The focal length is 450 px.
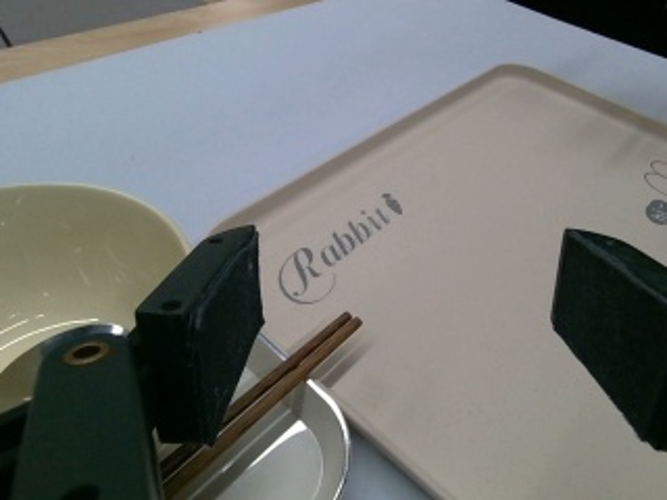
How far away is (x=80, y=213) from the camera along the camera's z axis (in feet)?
0.579

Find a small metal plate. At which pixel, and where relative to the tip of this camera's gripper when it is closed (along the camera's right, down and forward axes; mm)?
(324, 459), offset (-21, 78, 63)

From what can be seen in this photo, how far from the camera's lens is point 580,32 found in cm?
52.7

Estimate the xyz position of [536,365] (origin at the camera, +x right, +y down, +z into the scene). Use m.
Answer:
(0.096, 0.055, 0.208)

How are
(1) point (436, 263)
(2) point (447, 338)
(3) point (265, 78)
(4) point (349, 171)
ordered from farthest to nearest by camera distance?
(3) point (265, 78) > (4) point (349, 171) > (1) point (436, 263) > (2) point (447, 338)

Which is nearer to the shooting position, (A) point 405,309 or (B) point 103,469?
(B) point 103,469

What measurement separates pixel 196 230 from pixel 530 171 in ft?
0.763

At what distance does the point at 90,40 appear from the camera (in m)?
0.441

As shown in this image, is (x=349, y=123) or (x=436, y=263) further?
(x=349, y=123)

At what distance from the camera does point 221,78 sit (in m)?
0.379

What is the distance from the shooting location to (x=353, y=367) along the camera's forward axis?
20.0 cm

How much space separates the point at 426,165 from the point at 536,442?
19.2 cm

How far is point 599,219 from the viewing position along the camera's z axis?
290 millimetres

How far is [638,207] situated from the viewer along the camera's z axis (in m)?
0.303

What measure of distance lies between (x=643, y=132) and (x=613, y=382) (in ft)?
1.282

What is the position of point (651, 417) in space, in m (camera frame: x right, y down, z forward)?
(0.052, 0.027, 0.070)

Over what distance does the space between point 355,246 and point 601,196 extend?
18.9 cm

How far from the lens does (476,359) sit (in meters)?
0.208
